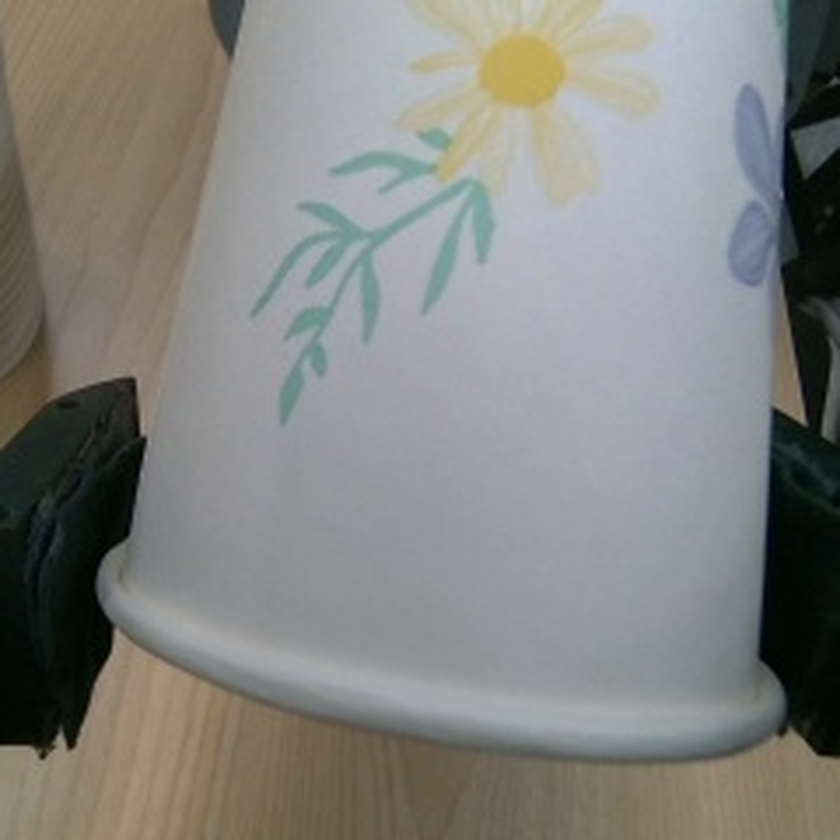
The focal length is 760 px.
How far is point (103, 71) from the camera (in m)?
0.277
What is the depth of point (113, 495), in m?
0.086
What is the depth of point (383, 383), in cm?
6.4
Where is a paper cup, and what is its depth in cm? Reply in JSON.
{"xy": [442, 554], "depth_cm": 6.1}
